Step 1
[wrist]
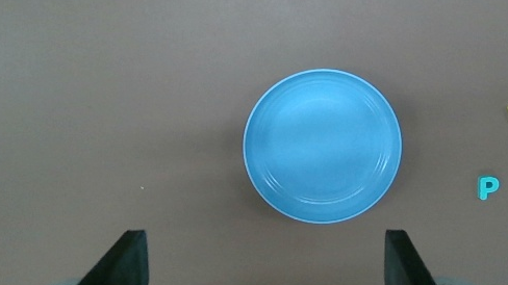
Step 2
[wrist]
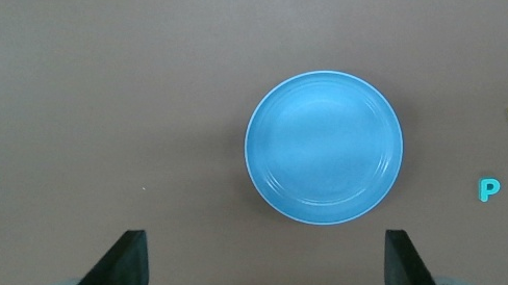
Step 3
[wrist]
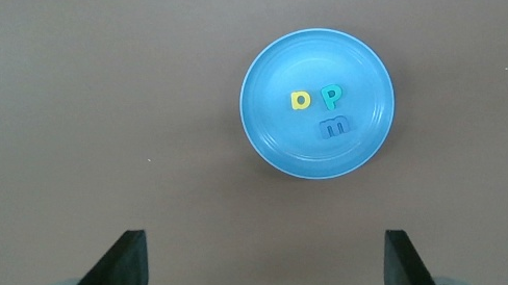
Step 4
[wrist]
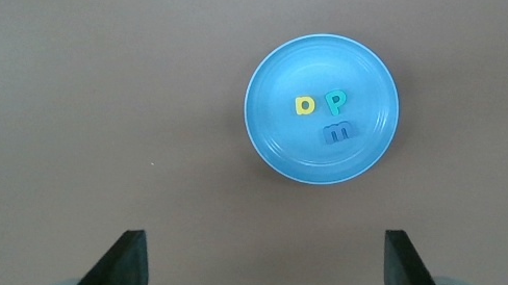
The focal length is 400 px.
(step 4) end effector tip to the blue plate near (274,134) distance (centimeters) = 37.1
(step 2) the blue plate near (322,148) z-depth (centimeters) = 52.1
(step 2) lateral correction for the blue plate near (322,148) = right
